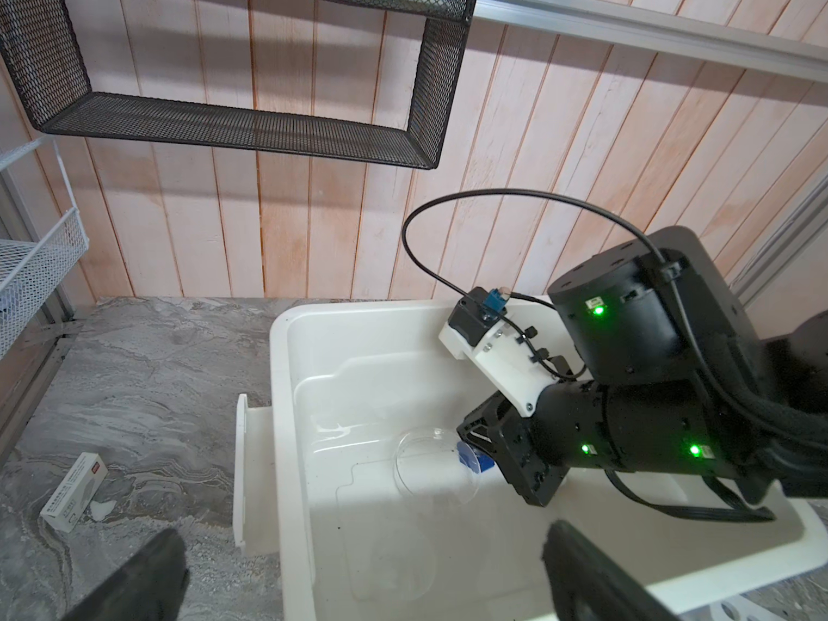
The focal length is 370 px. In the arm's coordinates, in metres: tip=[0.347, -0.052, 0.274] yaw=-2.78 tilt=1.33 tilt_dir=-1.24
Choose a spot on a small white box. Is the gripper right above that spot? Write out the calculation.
Small white box: pixel (75, 492)
Going straight down, the gripper lands: below the picture
Gap right in the picture ~ -0.225 m
Gap up in the picture ~ 0.126 m
Picture right, in the arm's axes = (cos(yaw), sin(yaw)) = (cos(-2.78), sin(-2.78)) = (-0.935, -0.354)
Picture up, in the arm's axes = (-sin(yaw), cos(yaw)) = (0.354, -0.935)
Move = gap right * picture right + gap up * picture up = -0.225 * (-0.935, -0.354) + 0.126 * (0.354, -0.935) = (0.255, -0.038) m
New position = tip + move = (0.347, -0.052) + (0.255, -0.038) = (0.602, -0.090) m
Distance to move = sqrt(0.255**2 + (-0.038)**2) = 0.258 m
Lined up (within 0.02 m)? 0.258 >= 0.02, so no
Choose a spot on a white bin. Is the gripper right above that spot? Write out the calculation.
White bin: pixel (397, 578)
Going straight down, the gripper lands: below the picture
Gap right in the picture ~ 0.062 m
Gap up in the picture ~ 0.079 m
Picture right, in the arm's axes = (cos(yaw), sin(yaw)) = (cos(-2.78), sin(-2.78)) = (-0.935, -0.354)
Picture up, in the arm's axes = (-sin(yaw), cos(yaw)) = (0.354, -0.935)
Move = gap right * picture right + gap up * picture up = 0.062 * (-0.935, -0.354) + 0.079 * (0.354, -0.935) = (-0.030, -0.096) m
New position = tip + move = (0.347, -0.052) + (-0.030, -0.096) = (0.317, -0.148) m
Distance to move = sqrt((-0.030)**2 + (-0.096)**2) = 0.101 m
Lined up (within 0.02 m)? 0.101 >= 0.02, so no
